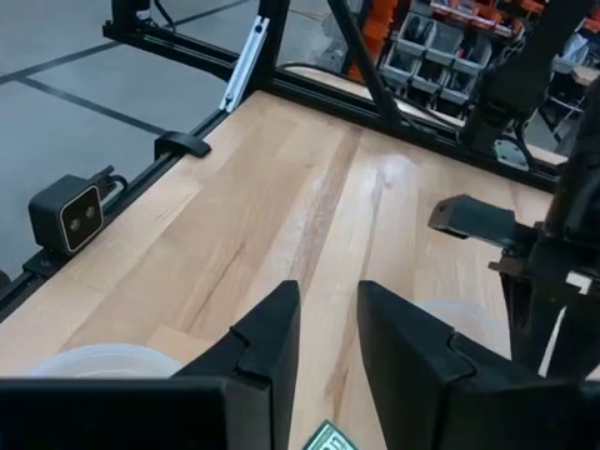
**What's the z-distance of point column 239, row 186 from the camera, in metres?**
~0.443 m

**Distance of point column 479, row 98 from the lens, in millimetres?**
~594 mm

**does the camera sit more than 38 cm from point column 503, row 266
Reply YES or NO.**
NO

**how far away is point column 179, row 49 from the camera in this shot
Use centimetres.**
~66.8 cm

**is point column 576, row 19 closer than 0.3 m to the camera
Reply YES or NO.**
NO

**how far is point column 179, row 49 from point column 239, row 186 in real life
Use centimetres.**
~36.4 cm

